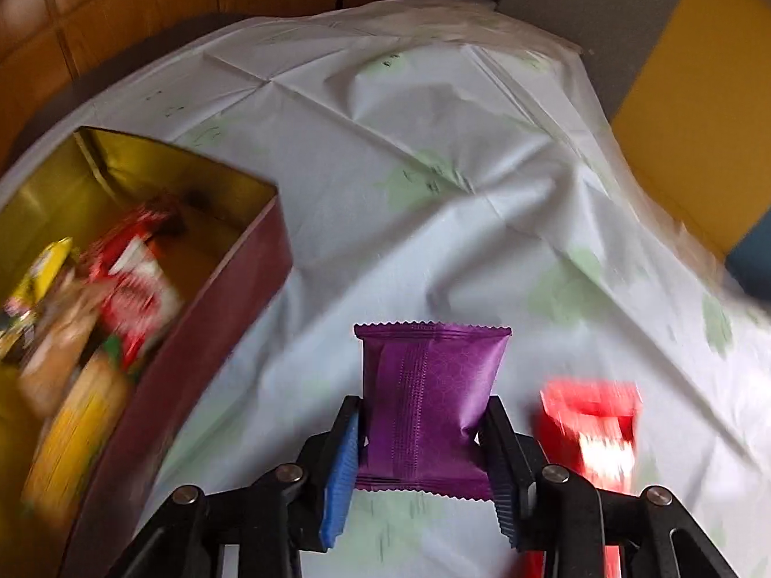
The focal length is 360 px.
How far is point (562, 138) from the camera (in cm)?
29.5
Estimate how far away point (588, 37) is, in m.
0.506
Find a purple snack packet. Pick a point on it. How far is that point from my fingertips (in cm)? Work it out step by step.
Where the fingertips would meet: at (423, 410), depth ≈ 12.9 cm
Purple snack packet: at (427, 376), depth ≈ 10.2 cm
Forward = object depth − fingertip depth = 10.2 − 12.9 = -2.7 cm
Right of the fingertips ≈ 0.1 cm
Down from the fingertips ≈ -1.8 cm
Straight-line distance = √(forward² + right² + down²) = √((-2.7)² + 0.1² + (-1.8)²) = 3.2 cm
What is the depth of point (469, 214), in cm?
20.3
